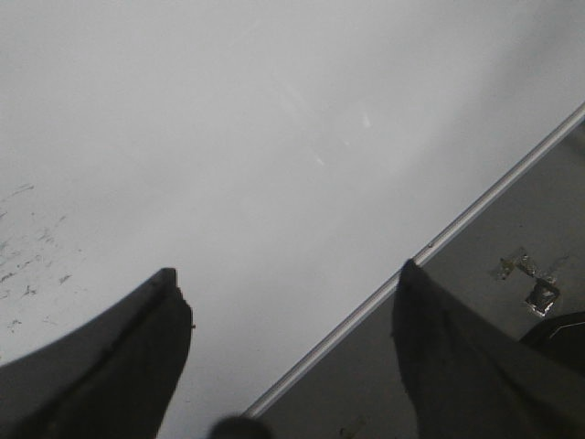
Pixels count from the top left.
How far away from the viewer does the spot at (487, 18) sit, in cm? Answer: Approximately 34.1 centimeters.
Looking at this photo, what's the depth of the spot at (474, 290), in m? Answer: It's about 1.081 meters away.
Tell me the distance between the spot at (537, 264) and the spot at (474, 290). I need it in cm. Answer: Somewhere around 15.6 centimeters.
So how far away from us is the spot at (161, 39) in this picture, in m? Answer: Maybe 0.248 meters.
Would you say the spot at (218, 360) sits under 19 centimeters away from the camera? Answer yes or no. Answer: no
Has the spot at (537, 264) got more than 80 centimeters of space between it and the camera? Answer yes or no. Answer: yes
